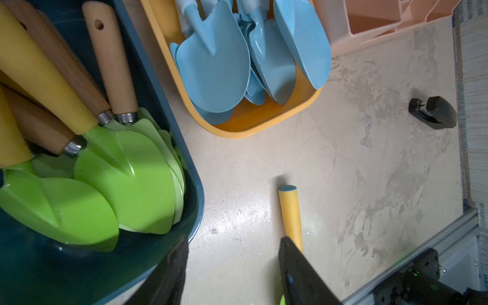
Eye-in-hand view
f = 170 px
(1) Regarding the picture, is the handle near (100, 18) down or up from the dark blue storage box near (49, 273)? Return JSON.
Solution: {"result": "up"}
(2) If a person nudged the dark blue storage box near (49, 273) into line with the gripper, toward which side of the image would they nudge it? Return JSON.
Solution: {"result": "right"}
(3) Answer right or left: which side of the handle is the gripper on in the image? Return JSON.
Solution: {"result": "right"}
(4) Is a 5cm forward movement of the gripper going to overshoot the handle with the fingertips? Return JSON.
Solution: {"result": false}
